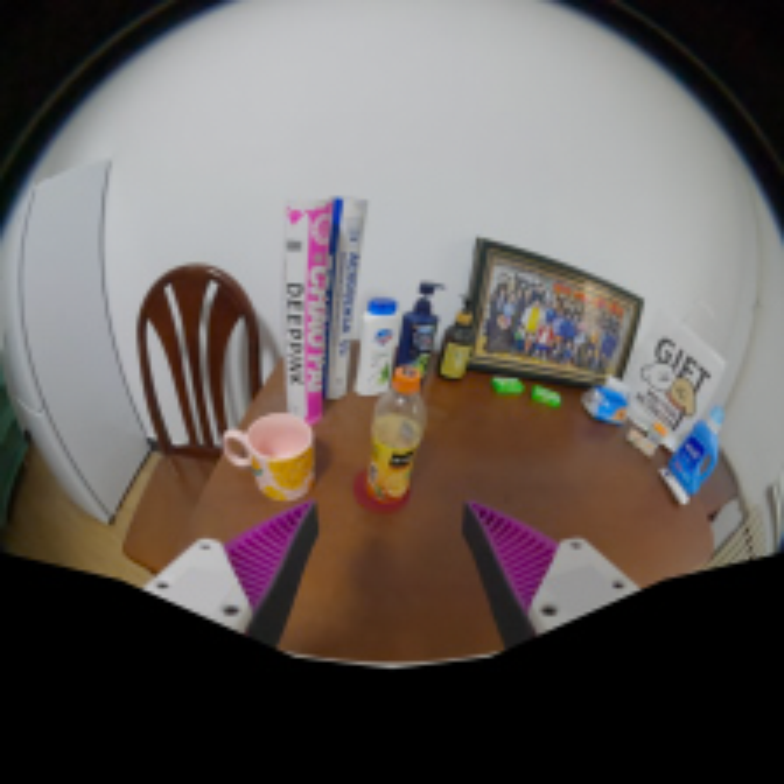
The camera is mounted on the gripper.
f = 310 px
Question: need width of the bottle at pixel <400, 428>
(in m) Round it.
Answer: 0.06m

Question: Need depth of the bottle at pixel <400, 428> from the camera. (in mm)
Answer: 342mm

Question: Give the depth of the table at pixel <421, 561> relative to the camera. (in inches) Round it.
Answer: 15in

